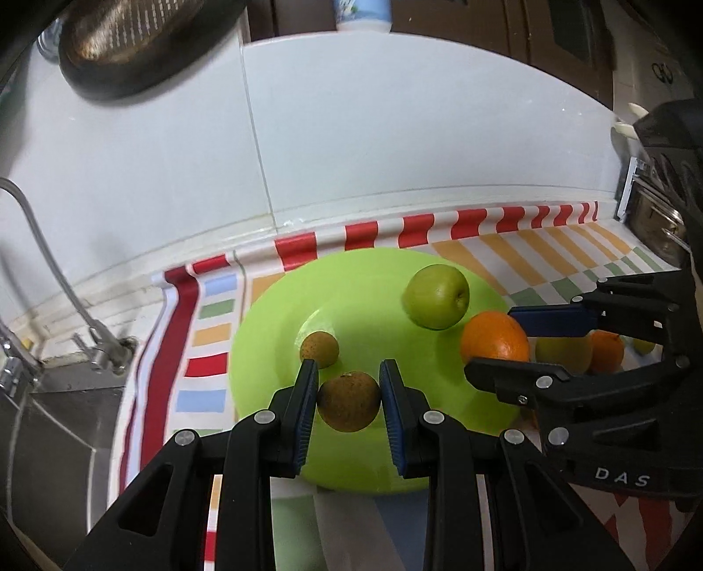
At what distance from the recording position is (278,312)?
22.2 centimetres

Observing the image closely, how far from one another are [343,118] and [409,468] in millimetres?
274

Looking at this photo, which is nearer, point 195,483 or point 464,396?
point 195,483

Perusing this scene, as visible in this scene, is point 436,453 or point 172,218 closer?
point 436,453

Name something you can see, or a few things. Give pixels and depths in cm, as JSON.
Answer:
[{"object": "green plate", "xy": [369, 308], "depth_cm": 23.0}, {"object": "small brown fruit", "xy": [349, 400], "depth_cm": 10.2}]

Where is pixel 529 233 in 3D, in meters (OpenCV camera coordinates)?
(0.260, -0.093, 0.317)

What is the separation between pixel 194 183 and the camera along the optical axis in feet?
0.735

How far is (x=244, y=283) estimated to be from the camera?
0.928 feet

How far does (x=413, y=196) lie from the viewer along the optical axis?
0.292m

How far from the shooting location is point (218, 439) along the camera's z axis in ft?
0.226

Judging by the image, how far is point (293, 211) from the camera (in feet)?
0.903

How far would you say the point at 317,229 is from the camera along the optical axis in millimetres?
274

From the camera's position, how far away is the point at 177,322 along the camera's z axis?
245 mm

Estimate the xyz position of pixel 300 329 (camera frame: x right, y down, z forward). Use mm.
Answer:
(-39, 26, 217)

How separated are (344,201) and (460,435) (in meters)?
0.261

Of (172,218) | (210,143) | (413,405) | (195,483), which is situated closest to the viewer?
(195,483)

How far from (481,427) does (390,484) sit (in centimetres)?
6.3

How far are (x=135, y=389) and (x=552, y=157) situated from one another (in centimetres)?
60.0
